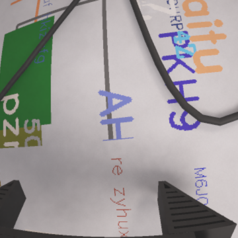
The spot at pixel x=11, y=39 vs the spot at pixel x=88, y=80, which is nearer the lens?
the spot at pixel x=88, y=80

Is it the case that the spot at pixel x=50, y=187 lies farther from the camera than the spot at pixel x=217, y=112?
yes

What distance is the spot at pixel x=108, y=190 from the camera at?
155 mm

